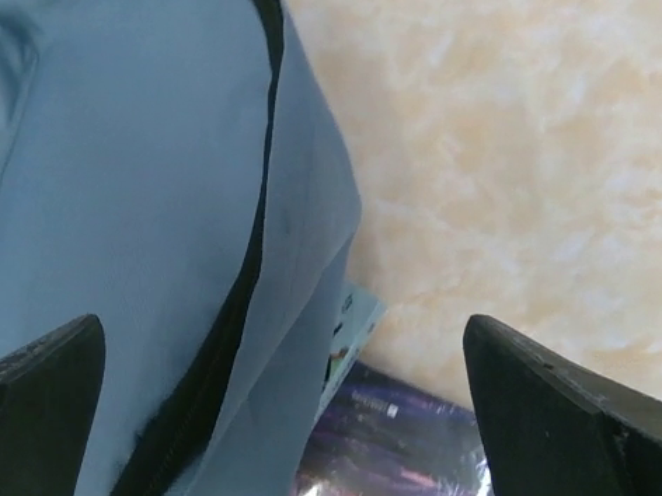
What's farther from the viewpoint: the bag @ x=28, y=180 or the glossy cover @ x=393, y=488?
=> glossy cover
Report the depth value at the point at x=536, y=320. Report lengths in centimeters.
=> 33.3
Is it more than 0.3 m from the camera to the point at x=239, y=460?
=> no
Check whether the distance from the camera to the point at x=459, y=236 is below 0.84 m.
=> yes
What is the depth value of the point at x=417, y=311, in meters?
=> 0.341
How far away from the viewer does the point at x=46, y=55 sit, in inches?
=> 11.3
